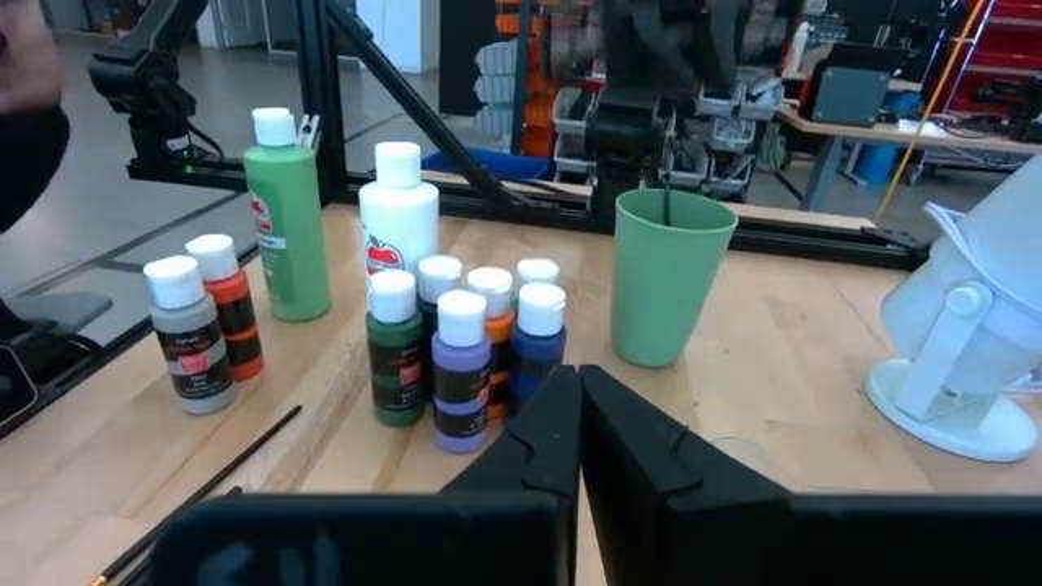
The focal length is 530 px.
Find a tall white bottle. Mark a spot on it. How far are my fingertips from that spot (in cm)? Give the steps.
Where the fingertips would meet: at (575, 387), depth ~ 10.9 cm
Tall white bottle: at (399, 220), depth ~ 32.0 cm
Forward = object depth - fingertip depth = 32.0 - 10.9 = 21.1 cm
Right of the fingertips ~ -8.5 cm
Down from the fingertips ~ -6.5 cm
Straight-line distance = sqrt(forward**2 + right**2 + down**2) = sqrt(21.1**2 + (-8.5)**2 + (-6.5)**2) = 23.7 cm
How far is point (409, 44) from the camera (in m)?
4.599
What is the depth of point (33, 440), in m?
0.308
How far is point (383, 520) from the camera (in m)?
0.035
